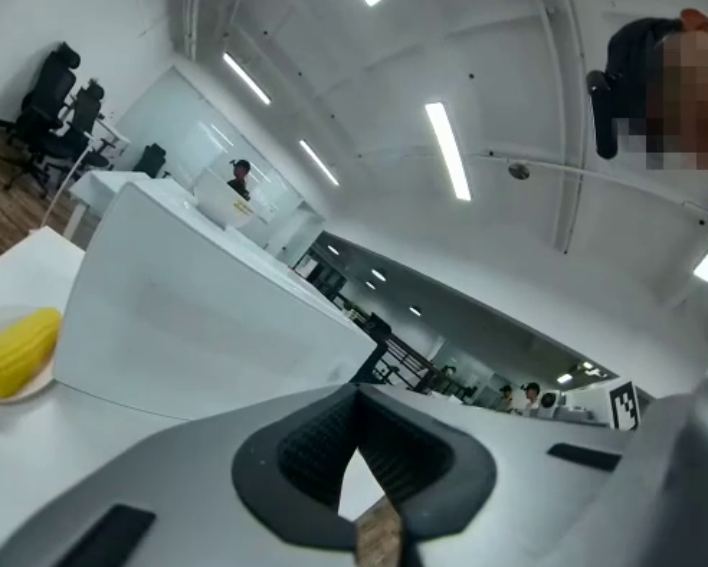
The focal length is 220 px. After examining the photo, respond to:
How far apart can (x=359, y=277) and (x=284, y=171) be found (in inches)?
131.42

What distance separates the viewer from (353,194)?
229.06 inches

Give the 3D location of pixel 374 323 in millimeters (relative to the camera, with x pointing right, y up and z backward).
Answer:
(228, -436, -2355)

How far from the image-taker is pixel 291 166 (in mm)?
4887

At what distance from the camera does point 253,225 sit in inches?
193.62

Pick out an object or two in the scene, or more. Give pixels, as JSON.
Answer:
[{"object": "microwave", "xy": [183, 324]}]

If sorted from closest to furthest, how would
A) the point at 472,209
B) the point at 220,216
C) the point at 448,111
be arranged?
the point at 220,216, the point at 448,111, the point at 472,209

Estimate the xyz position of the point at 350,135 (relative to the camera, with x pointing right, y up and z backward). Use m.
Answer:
(-0.080, 3.121, -4.056)

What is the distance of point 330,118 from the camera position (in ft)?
12.91

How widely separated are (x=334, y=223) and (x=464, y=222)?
10.779ft

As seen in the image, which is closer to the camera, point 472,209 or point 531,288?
point 531,288

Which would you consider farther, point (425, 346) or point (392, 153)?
point (425, 346)

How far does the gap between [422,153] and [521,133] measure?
1.71 metres

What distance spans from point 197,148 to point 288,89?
2.27 m

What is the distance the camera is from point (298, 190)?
5.21 m

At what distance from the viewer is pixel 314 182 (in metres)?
5.36

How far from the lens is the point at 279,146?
14.839 ft

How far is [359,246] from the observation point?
4.90 metres
